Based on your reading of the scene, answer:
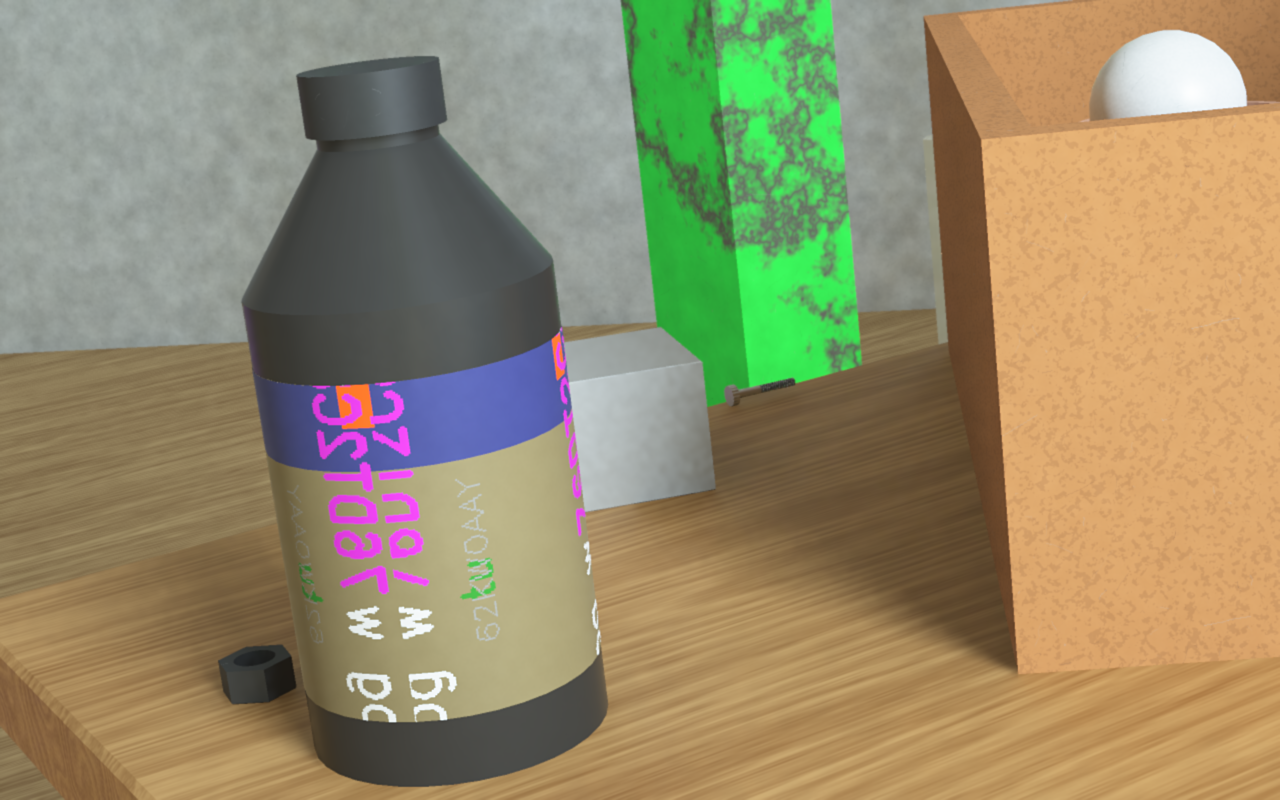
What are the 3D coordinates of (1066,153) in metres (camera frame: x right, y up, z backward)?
(0.089, 0.051, -0.431)

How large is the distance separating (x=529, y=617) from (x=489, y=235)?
81 millimetres

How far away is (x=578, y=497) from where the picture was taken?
1.483 feet

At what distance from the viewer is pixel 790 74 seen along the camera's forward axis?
1.891 meters

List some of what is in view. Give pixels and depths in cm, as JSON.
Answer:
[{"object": "bottle", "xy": [421, 449], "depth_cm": 42.1}]

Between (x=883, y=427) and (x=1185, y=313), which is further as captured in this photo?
(x=883, y=427)

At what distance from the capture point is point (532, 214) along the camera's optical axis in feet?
13.902

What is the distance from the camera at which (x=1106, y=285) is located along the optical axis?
1.436ft

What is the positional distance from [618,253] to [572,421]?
12.374 feet

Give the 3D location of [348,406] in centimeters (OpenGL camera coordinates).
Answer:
(-5.9, -0.1, -41.9)

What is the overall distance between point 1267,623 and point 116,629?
11.71 inches

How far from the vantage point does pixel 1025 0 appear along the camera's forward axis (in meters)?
3.864

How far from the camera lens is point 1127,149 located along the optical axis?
430 millimetres

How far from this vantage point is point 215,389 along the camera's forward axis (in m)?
4.087

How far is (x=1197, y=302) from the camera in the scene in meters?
0.437

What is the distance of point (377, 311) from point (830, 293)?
1.561m

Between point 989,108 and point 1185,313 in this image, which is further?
point 989,108

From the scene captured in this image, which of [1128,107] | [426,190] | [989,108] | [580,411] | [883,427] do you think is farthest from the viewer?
[883,427]
